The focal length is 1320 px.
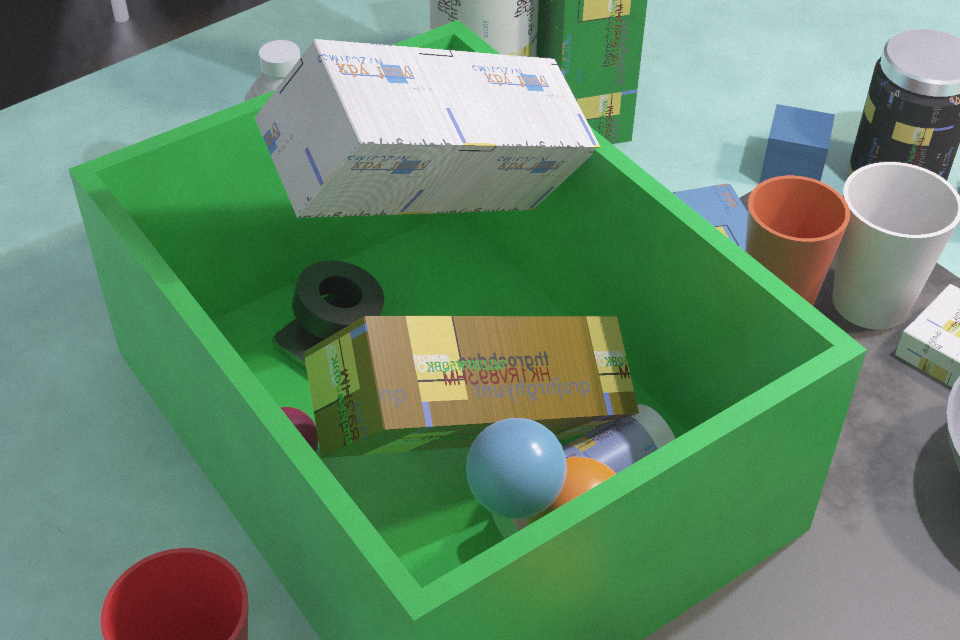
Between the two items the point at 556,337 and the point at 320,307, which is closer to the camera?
the point at 556,337

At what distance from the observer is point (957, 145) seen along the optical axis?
1.04 meters

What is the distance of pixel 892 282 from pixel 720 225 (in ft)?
0.54

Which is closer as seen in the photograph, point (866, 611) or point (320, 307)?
point (866, 611)

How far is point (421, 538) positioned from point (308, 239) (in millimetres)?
262

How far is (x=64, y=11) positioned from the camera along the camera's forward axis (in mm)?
2655

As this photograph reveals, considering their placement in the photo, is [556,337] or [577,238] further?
[577,238]

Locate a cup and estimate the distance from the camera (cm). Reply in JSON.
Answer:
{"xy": [885, 258], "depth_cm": 91.9}

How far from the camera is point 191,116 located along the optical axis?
1156 millimetres

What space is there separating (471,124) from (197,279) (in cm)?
26.8

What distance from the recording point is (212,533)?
84.8 cm

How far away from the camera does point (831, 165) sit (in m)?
1.11

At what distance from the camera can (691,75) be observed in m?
1.21

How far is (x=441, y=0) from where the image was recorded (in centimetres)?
103.2

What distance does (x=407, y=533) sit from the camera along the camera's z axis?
844mm

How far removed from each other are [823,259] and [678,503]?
0.28 metres

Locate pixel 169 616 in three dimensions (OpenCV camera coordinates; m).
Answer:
(-0.178, 0.170, 0.755)

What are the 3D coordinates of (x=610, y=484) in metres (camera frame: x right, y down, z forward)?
(0.066, 0.083, 0.665)
